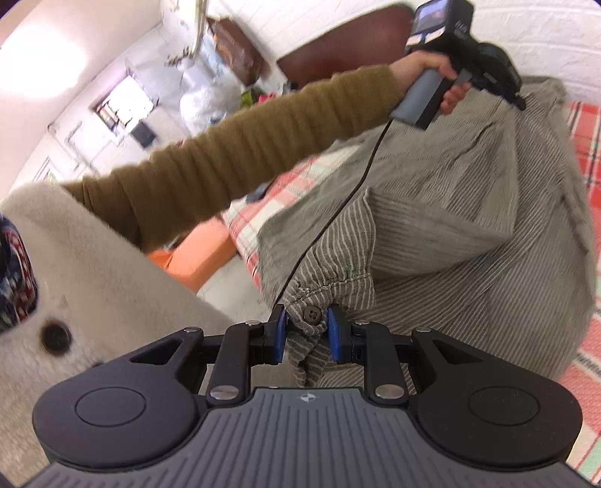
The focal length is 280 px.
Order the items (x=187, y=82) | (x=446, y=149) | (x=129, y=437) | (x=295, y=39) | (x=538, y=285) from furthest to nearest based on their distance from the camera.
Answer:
(x=187, y=82)
(x=295, y=39)
(x=446, y=149)
(x=538, y=285)
(x=129, y=437)

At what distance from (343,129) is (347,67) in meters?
0.682

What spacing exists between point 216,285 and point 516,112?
6.125 feet

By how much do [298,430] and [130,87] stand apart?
3018 millimetres

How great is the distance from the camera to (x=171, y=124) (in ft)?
7.408

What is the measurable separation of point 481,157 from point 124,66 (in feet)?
9.650

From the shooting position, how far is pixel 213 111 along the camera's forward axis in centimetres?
148.9

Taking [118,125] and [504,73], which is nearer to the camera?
[504,73]

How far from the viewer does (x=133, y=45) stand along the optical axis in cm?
178.7

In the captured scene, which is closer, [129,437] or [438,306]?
[129,437]

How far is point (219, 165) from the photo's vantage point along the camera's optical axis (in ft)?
0.967

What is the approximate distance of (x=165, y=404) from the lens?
4.9 cm

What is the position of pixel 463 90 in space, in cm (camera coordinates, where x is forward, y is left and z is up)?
(25.4, -18.1, 17.6)

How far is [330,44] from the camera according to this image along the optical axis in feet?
2.499

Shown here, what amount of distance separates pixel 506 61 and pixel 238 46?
1243 millimetres

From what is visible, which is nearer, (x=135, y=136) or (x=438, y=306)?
(x=438, y=306)

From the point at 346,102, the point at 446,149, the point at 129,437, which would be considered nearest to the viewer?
the point at 129,437

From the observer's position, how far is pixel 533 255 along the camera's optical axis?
8.69 inches

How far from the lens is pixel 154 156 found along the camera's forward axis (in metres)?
0.286

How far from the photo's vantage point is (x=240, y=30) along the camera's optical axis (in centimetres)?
104.4

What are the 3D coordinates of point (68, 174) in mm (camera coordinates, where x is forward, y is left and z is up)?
(2032, 2391, 691)

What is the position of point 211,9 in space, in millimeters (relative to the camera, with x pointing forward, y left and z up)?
(1070, 511, 1266)

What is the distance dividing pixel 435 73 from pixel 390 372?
0.994 feet
